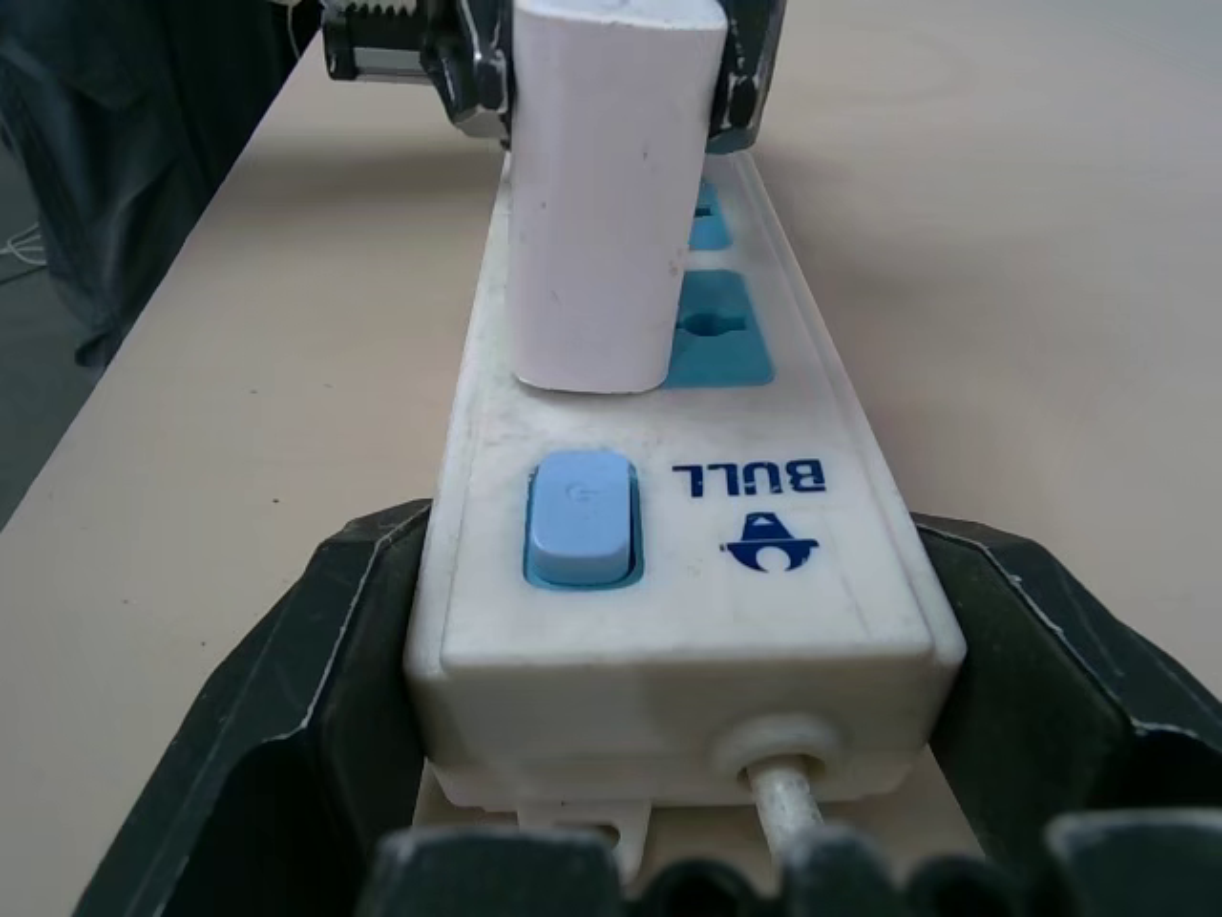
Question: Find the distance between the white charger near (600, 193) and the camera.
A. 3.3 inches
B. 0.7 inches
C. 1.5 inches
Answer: A. 3.3 inches

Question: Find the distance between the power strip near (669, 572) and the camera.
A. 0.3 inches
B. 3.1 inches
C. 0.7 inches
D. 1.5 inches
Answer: B. 3.1 inches

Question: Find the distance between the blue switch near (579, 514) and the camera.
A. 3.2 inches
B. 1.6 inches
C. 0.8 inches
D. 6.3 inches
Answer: A. 3.2 inches

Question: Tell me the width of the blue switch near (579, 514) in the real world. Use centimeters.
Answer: 1.2 centimeters

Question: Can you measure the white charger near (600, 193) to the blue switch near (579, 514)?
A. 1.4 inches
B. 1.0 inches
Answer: A. 1.4 inches

